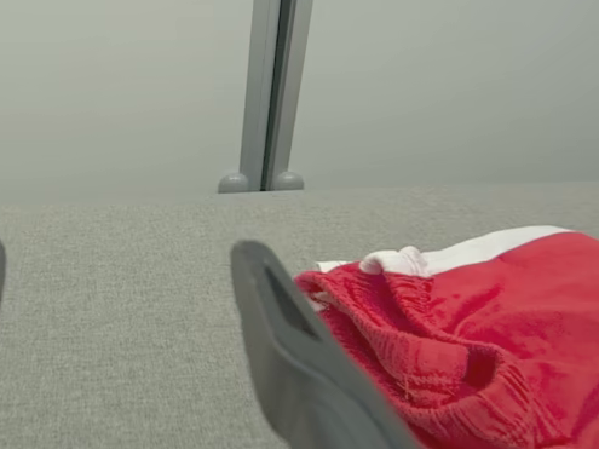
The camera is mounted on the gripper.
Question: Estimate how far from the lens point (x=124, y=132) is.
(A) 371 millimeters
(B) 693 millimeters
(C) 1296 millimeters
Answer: (B) 693 millimeters

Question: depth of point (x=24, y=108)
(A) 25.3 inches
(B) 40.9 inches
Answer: (A) 25.3 inches

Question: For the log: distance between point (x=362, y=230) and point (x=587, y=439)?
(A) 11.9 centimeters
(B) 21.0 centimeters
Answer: (B) 21.0 centimeters

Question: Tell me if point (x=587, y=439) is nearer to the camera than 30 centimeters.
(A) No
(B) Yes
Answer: (B) Yes

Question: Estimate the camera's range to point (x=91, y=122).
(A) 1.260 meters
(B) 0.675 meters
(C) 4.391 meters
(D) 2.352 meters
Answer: (B) 0.675 meters

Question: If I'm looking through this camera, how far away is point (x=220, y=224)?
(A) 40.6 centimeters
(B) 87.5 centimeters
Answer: (A) 40.6 centimeters

